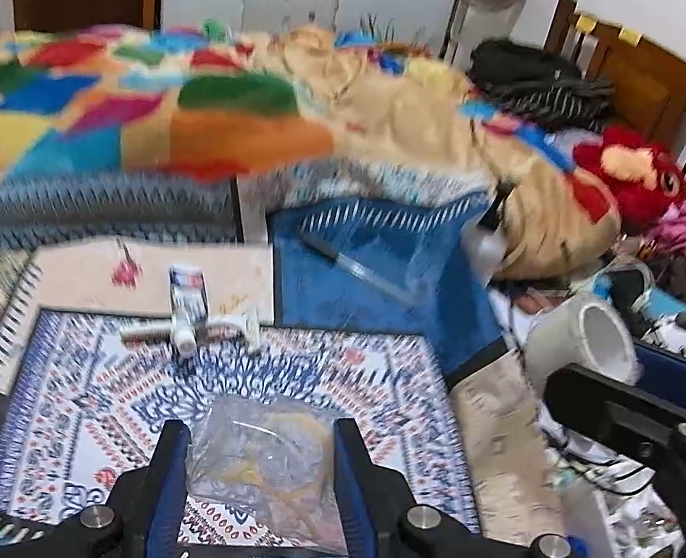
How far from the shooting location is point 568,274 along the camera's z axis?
668 millimetres

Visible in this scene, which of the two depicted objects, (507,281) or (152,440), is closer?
(152,440)

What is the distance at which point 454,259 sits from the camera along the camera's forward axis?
43.0 cm

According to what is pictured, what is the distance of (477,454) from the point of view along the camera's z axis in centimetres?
33.1

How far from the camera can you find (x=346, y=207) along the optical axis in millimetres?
474

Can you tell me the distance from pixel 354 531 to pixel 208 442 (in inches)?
1.74

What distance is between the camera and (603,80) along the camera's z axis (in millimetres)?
1159

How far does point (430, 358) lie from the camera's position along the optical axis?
1.156ft

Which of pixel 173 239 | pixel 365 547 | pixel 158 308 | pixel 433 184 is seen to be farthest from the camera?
pixel 433 184

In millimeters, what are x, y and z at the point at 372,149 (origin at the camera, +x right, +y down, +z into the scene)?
(39, -155, 522)

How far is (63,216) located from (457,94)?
952mm

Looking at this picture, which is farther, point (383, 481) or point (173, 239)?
point (173, 239)

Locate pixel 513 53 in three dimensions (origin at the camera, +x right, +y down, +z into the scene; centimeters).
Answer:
(54.2, -68.2, 116.2)

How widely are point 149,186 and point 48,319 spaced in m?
0.193

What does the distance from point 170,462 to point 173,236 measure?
1.328 ft

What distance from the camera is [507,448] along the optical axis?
1.119 feet

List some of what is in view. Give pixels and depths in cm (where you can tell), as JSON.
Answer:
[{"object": "colourful patchwork blanket", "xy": [116, 108], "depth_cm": 49.7}, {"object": "pen", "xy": [352, 267], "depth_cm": 40.4}, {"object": "white box", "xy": [188, 307], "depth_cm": 30.6}, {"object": "crumpled clear plastic bag", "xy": [264, 469]}, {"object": "tape roll", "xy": [583, 342], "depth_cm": 11.8}]

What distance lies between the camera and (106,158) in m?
0.416
